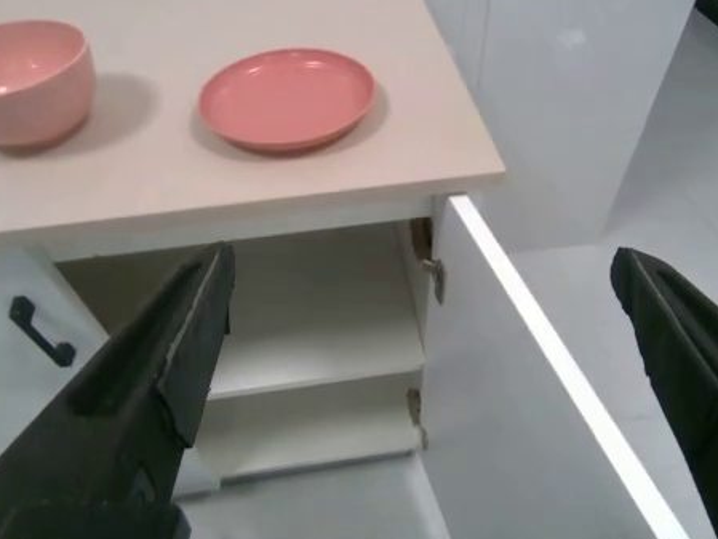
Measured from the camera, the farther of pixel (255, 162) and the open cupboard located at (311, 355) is the open cupboard located at (311, 355).
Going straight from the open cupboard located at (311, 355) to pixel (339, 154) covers 38 cm.
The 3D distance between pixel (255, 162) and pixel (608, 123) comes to 99 cm.
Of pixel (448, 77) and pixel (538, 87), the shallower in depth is pixel (448, 77).
